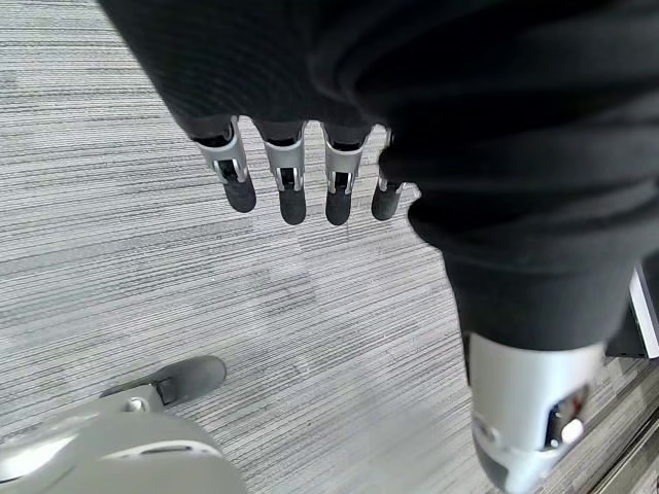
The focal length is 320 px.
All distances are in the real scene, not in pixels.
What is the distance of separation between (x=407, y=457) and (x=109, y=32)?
920 millimetres

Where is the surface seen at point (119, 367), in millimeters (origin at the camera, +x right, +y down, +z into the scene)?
(-316, 150, 473)

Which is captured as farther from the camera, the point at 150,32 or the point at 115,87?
the point at 115,87

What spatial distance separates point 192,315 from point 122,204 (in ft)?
0.67

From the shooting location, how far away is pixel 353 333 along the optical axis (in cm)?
62.4

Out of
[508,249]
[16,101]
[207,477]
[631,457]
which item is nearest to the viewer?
[508,249]

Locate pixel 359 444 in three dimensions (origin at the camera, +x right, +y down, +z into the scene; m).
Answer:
(0.043, 0.330, 0.597)

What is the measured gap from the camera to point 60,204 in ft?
1.54

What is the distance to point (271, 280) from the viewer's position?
1.887 feet

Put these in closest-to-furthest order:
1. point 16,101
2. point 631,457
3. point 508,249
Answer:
1. point 508,249
2. point 16,101
3. point 631,457

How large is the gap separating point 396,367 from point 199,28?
65.7 centimetres

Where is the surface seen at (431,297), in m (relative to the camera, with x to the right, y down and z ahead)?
(0.211, 0.072, 0.712)

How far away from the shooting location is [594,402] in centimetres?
92.0

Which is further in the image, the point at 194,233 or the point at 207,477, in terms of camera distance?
the point at 194,233

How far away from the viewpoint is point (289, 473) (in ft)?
1.79

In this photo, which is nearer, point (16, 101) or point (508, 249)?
point (508, 249)

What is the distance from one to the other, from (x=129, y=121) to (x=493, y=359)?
0.64 m

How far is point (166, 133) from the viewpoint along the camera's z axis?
21.35 inches

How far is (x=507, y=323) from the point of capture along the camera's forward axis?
6.7cm

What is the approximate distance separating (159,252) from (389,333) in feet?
1.46

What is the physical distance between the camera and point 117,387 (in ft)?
1.54

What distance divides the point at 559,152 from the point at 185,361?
1.819ft

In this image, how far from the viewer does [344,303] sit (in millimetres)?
626
